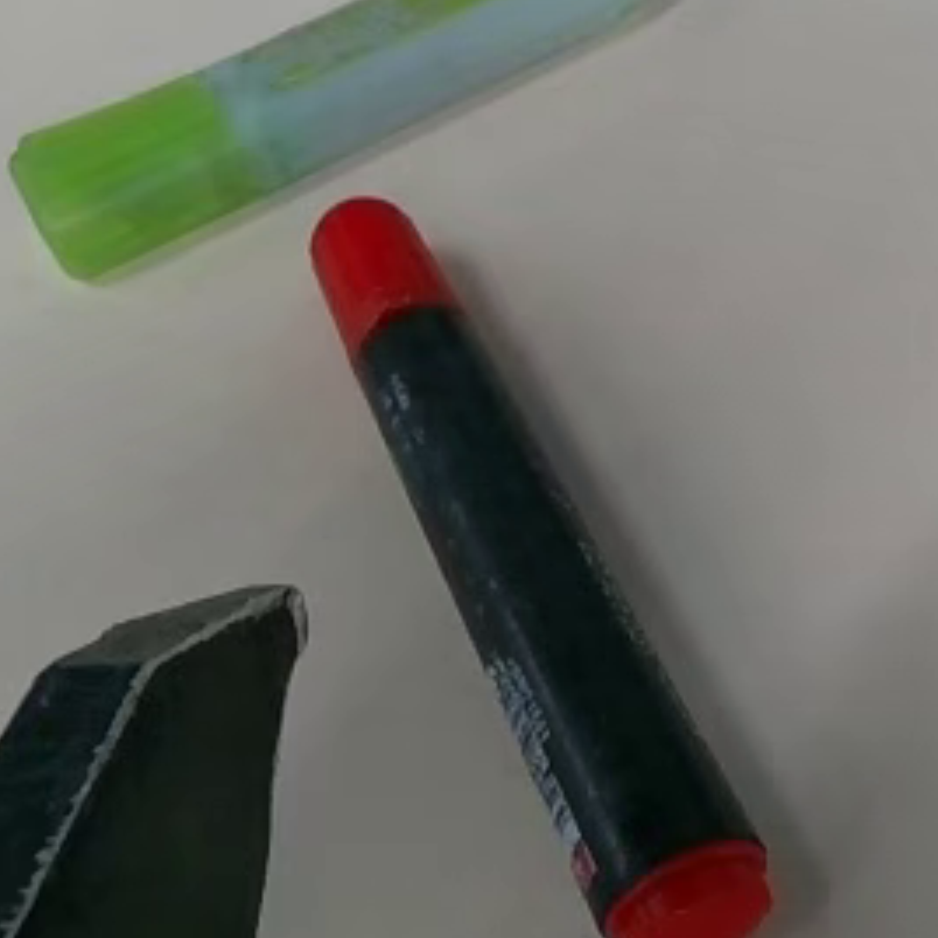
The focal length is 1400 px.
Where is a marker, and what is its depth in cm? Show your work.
Position in the image: (540, 582)
Opposite edges: (462, 618), (592, 548)
Apparent span = √((592 − 462)² + (618 − 548)²) = 148 px
Actual span ≈ 1.9 cm
Depth = focal length × actual span / apparent span = 1400 × 1.9 / 148 = 18.0 cm
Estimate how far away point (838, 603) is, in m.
0.18
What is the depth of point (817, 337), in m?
0.21
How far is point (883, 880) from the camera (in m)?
0.16
